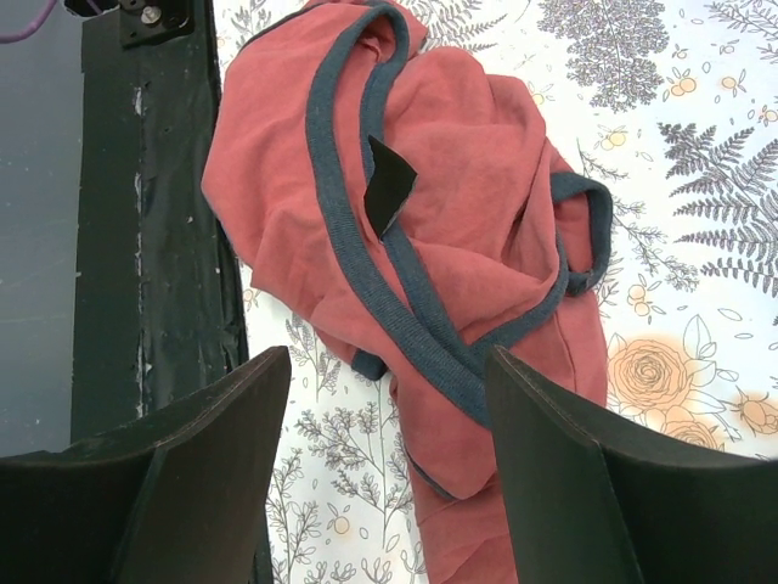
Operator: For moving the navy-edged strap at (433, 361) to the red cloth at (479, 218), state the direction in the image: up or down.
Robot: up
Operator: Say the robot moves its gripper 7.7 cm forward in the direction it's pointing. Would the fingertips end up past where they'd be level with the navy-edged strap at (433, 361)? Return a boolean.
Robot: true
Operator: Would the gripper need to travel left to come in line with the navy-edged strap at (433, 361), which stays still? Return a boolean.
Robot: false
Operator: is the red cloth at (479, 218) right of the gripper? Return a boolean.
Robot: true
